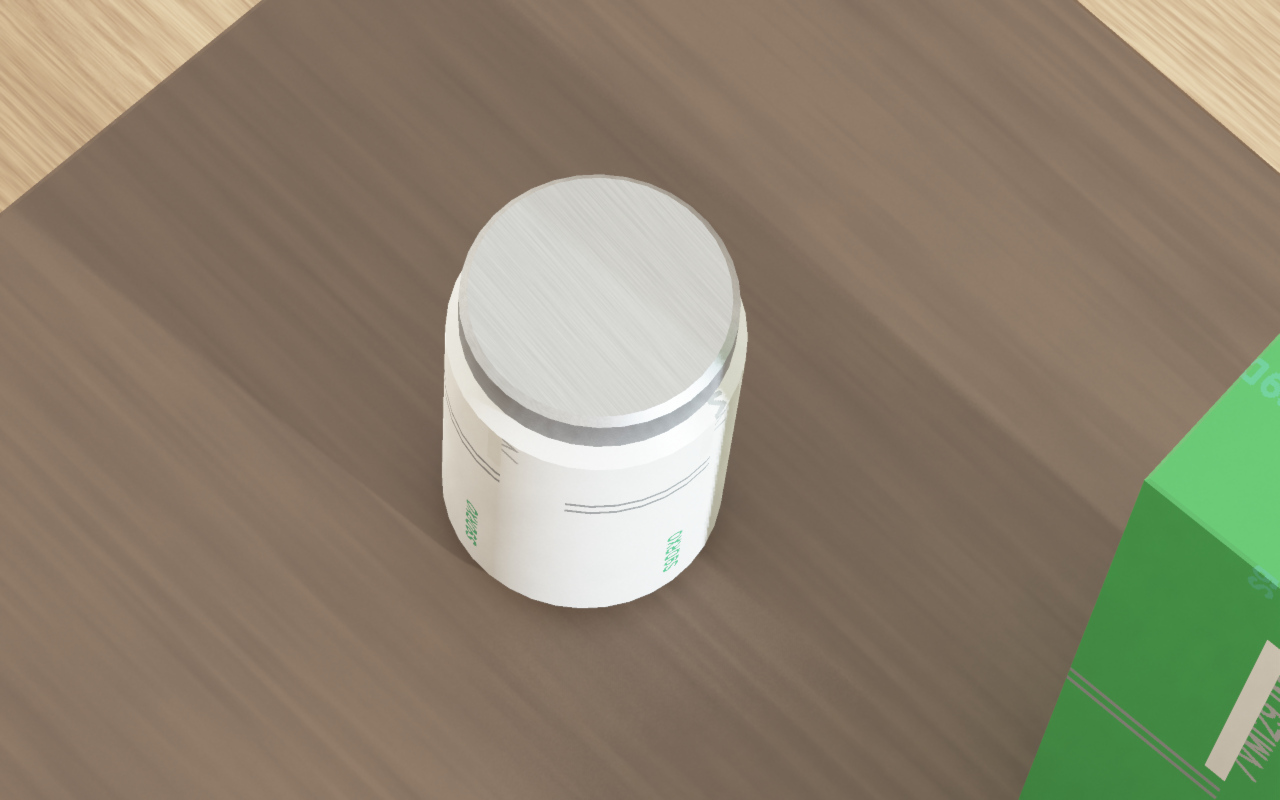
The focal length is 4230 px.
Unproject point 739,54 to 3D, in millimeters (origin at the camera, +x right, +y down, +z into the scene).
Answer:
(28, -96, 1175)

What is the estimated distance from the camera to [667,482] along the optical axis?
3.396 feet

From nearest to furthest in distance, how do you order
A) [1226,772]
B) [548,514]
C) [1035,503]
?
[1226,772] → [548,514] → [1035,503]

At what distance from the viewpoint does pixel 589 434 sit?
1006 millimetres

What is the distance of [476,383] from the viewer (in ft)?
3.35

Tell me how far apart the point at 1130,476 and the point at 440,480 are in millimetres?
183

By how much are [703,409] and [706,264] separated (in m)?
0.04

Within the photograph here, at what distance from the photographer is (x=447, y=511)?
1105 mm

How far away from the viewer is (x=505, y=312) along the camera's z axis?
3.317 feet

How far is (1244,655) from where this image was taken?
3.038 ft

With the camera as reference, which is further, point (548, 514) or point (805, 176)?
point (805, 176)

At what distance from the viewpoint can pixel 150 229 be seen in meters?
1.14

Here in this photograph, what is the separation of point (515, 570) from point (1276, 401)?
0.25m

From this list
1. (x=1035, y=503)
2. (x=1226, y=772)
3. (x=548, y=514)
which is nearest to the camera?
(x=1226, y=772)

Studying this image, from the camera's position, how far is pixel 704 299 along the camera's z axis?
101.5 cm

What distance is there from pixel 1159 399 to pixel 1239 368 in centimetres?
2.4

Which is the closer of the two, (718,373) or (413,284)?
(718,373)

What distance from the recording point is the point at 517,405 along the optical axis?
1.00 m

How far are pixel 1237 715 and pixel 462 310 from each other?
8.21 inches

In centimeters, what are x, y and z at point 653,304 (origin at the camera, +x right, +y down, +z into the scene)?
(0.3, -2.3, 101.4)

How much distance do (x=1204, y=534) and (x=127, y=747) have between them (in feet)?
1.03

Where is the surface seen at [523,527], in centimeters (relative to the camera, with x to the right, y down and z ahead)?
(-2.9, 3.2, 105.8)

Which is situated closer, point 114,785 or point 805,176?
point 114,785
